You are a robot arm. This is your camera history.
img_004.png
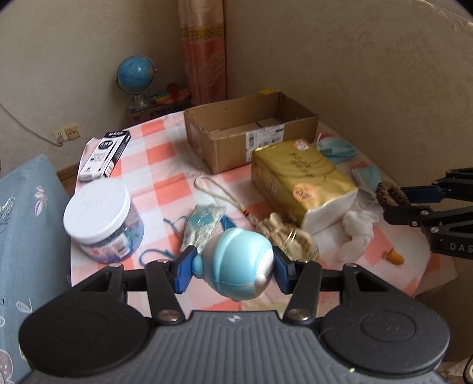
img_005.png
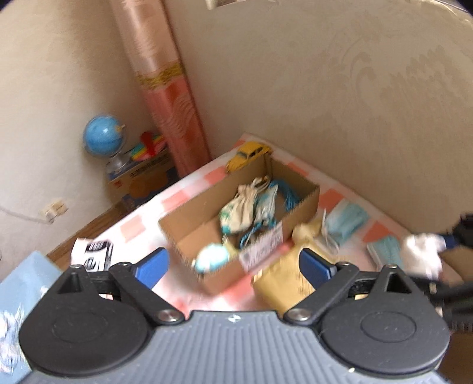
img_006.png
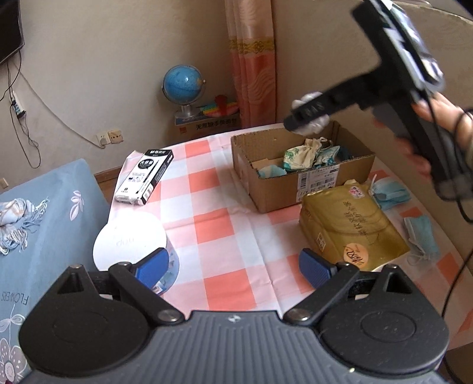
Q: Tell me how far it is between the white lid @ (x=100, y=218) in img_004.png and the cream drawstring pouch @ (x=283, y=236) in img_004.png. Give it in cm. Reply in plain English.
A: I get 22.2 cm.
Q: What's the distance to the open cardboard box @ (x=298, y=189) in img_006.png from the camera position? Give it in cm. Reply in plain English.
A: Close to 32.5 cm.
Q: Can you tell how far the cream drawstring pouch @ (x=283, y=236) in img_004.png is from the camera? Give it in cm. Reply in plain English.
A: About 25.7 cm from the camera.
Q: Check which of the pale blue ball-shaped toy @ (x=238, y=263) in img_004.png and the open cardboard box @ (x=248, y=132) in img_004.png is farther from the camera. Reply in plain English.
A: The open cardboard box lies farther out.
